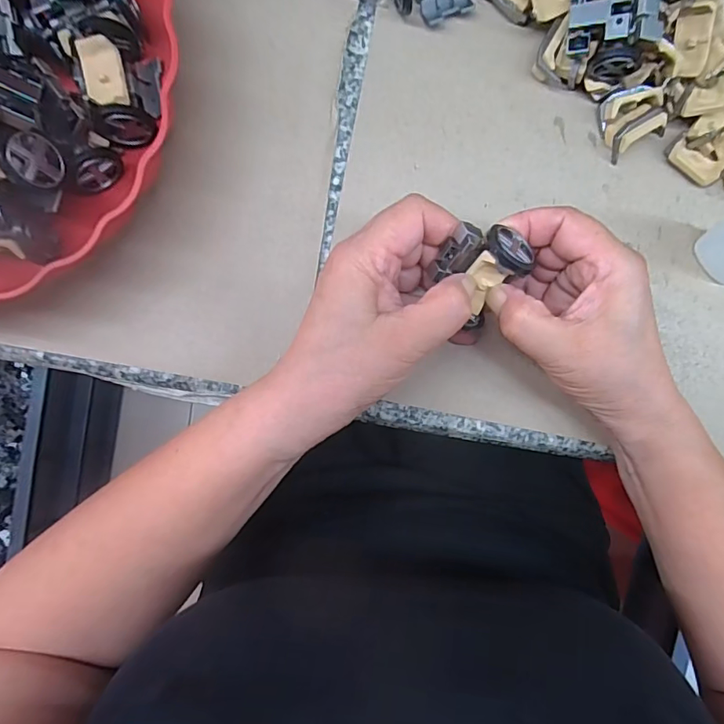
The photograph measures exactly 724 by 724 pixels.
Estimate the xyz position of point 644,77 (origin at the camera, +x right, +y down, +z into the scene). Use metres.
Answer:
(0.156, -0.154, 0.264)

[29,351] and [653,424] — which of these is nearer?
[653,424]

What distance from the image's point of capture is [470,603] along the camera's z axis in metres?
0.212

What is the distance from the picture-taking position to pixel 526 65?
285mm

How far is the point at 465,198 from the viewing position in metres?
0.287

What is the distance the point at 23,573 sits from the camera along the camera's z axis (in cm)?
24.8

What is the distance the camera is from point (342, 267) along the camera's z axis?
222mm

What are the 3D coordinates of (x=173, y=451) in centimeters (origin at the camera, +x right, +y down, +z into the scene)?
(-8.7, 4.4, 24.4)

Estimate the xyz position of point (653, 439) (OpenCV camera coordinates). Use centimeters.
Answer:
(14.7, 3.9, 22.5)

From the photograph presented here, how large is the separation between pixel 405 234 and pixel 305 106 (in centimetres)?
11.8

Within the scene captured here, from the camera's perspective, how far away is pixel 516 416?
0.279 metres

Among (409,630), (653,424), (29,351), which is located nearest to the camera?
(409,630)

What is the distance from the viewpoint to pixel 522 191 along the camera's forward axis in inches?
11.21

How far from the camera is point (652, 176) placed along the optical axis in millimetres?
279

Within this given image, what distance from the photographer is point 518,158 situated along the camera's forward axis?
0.284 m

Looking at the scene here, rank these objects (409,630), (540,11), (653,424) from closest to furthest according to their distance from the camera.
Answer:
(409,630) → (653,424) → (540,11)

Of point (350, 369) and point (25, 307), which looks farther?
point (25, 307)

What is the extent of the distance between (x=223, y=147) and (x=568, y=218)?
18.9 cm

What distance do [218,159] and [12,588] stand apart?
0.779ft

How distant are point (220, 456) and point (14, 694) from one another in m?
0.126

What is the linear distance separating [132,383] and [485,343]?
204 mm

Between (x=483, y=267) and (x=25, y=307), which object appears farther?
(x=25, y=307)

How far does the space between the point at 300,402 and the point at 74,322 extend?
0.490 ft
